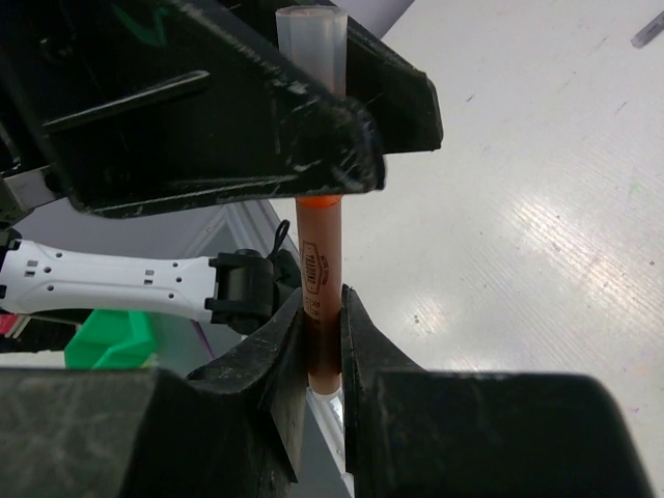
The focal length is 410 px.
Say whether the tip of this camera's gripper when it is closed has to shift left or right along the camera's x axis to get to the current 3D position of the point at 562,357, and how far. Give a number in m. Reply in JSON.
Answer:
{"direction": "right", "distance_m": 0.204}

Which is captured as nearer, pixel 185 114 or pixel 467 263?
pixel 185 114

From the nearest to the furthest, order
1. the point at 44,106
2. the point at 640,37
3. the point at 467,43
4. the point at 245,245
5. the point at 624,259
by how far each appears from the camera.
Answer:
the point at 44,106
the point at 624,259
the point at 640,37
the point at 467,43
the point at 245,245

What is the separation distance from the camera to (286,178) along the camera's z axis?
0.07m

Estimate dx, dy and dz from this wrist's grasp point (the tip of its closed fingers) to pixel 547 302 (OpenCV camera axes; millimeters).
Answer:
(201, 34, 235)

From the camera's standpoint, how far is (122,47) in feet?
0.27

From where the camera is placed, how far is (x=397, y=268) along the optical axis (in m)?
0.49

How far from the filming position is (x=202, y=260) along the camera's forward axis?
0.44 meters

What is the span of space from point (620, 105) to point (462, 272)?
226 mm

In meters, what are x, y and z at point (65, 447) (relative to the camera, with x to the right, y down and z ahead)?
(-0.021, 0.015, 0.030)

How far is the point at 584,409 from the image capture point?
0.03 metres

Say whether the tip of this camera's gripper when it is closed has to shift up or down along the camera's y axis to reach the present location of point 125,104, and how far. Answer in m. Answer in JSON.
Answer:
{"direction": "up", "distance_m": 0.049}

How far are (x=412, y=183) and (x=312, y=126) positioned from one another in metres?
0.47

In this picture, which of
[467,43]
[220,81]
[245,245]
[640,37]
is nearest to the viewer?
[220,81]

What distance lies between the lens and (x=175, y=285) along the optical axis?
0.42 metres

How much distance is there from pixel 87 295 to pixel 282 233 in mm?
276

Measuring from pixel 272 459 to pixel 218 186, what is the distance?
0.175ft

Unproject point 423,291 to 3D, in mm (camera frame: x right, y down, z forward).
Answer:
(95, 50, 464)

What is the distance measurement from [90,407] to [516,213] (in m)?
0.45

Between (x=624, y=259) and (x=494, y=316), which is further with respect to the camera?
(x=494, y=316)

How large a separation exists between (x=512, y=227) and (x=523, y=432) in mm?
430

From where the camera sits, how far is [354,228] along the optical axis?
55.4 cm

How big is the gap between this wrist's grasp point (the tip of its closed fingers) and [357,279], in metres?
0.38

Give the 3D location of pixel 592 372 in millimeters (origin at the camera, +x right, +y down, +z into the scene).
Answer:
(216, 108, 346)

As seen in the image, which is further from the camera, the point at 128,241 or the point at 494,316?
the point at 128,241

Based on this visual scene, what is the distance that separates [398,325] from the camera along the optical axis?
47.0 centimetres

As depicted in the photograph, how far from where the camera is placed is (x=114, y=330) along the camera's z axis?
0.77m
